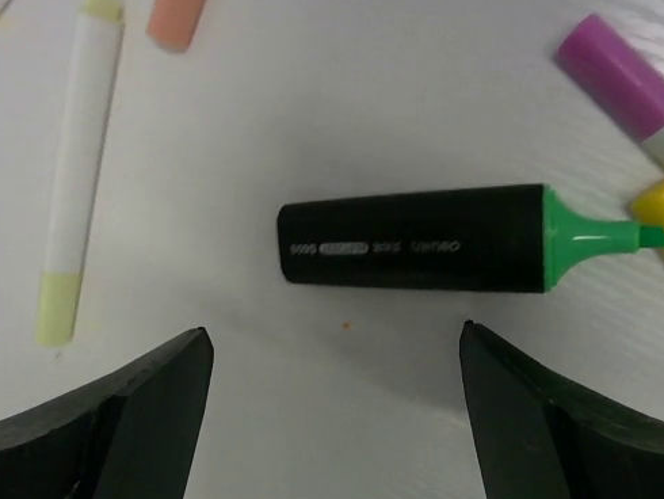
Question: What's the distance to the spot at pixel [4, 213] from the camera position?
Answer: 8.0 inches

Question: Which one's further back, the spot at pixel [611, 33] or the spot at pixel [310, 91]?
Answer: the spot at pixel [310, 91]

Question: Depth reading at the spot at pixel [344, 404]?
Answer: 6.6 inches

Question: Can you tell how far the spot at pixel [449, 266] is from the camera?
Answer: 5.3 inches

